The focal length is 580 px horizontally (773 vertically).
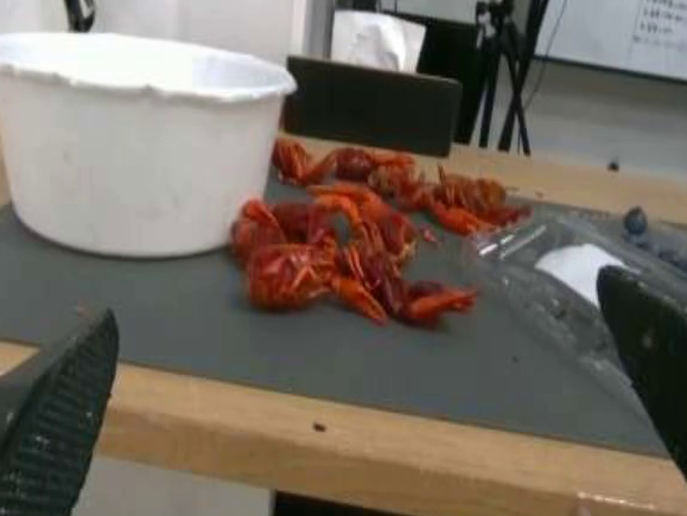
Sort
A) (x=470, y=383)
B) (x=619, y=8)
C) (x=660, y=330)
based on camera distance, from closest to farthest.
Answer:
(x=660, y=330), (x=470, y=383), (x=619, y=8)

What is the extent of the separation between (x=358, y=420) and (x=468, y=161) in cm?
55.5

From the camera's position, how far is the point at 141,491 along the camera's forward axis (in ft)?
3.59

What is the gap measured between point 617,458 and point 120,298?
272 millimetres

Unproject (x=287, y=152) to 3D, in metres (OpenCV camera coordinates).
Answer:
(-0.057, -0.079, 0.577)

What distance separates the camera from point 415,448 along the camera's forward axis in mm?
265

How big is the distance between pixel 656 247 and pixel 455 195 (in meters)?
0.17

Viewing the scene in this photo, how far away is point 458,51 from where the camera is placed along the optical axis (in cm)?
252.2

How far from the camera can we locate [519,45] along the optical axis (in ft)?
6.66

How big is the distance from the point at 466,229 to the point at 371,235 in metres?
0.12

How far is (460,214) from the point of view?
0.52m

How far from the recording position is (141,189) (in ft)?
1.17

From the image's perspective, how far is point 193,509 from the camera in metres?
1.09

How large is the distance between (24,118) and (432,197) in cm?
34.5

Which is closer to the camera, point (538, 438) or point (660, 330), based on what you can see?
point (660, 330)

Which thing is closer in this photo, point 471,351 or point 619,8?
point 471,351

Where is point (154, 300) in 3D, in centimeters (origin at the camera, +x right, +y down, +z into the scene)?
(-11.3, 1.9, 33.8)

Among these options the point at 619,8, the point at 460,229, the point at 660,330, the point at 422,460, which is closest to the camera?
the point at 660,330

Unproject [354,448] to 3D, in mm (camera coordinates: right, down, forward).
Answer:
(4, 64, 258)

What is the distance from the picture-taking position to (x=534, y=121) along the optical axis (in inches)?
115.69

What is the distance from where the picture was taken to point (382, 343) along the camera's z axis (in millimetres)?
335

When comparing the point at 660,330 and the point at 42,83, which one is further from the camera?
the point at 42,83

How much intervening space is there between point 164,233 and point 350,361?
14.7 centimetres
